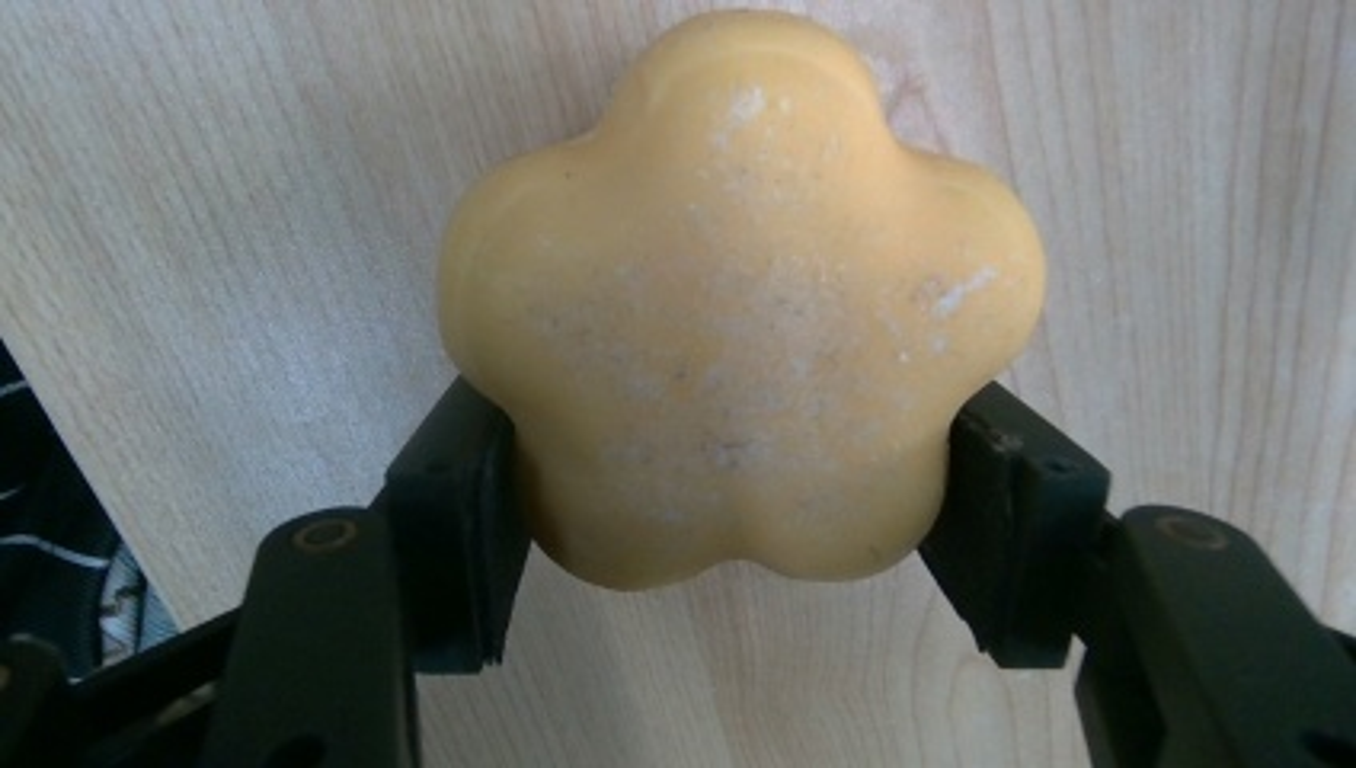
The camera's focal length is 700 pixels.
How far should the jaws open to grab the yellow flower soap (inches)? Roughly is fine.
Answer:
2 inches
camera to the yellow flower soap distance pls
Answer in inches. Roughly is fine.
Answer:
3 inches
